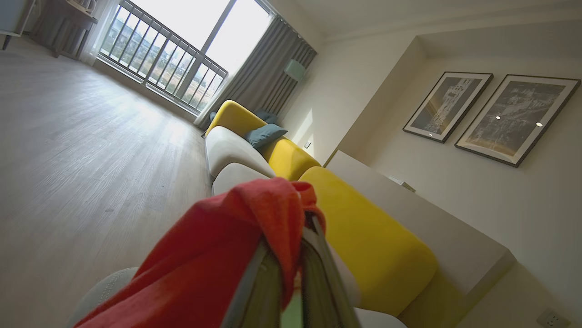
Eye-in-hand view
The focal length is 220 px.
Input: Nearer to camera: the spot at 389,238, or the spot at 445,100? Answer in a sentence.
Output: Between the spot at 389,238 and the spot at 445,100, the lens is nearest to the spot at 389,238.
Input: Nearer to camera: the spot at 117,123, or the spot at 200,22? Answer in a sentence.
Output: Between the spot at 117,123 and the spot at 200,22, the lens is nearest to the spot at 117,123.
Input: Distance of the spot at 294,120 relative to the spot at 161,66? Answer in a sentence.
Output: The spot at 161,66 and the spot at 294,120 are 2.01 m apart.
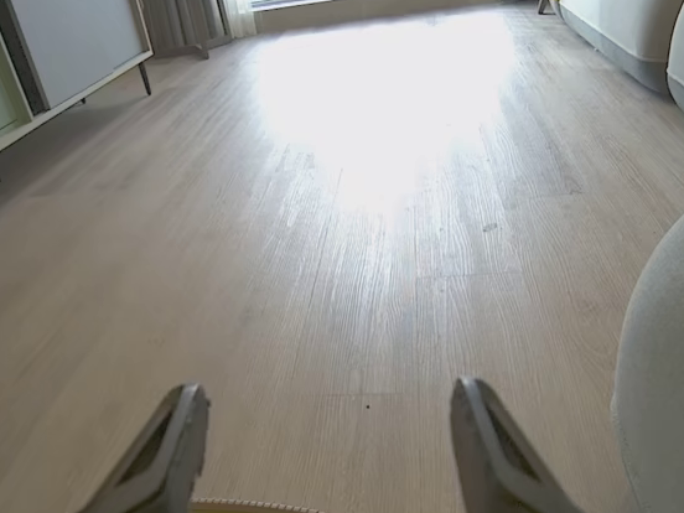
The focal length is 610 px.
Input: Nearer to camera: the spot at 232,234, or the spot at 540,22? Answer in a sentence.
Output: Between the spot at 232,234 and the spot at 540,22, the lens is nearest to the spot at 232,234.
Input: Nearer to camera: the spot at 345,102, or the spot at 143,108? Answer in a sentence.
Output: Between the spot at 345,102 and the spot at 143,108, the lens is nearest to the spot at 345,102.
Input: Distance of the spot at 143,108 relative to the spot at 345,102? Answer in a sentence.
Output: The spot at 345,102 and the spot at 143,108 are 0.88 m apart.
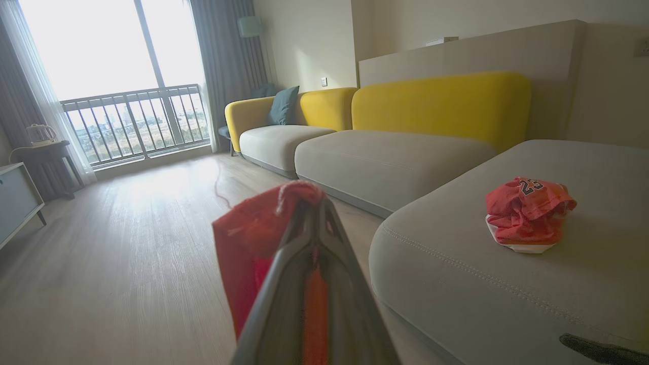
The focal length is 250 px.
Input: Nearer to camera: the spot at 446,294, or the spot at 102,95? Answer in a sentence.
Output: Between the spot at 446,294 and the spot at 102,95, the lens is nearest to the spot at 446,294.
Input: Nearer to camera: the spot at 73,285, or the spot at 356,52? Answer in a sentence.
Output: Between the spot at 73,285 and the spot at 356,52, the lens is nearest to the spot at 73,285.
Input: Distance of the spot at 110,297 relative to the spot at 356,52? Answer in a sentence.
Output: The spot at 356,52 and the spot at 110,297 are 2.36 m apart.
